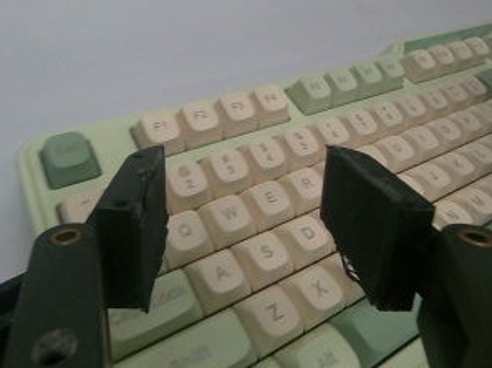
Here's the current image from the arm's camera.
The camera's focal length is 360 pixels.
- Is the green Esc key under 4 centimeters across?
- yes
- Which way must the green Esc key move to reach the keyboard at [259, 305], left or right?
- right
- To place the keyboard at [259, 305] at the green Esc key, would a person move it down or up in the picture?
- up
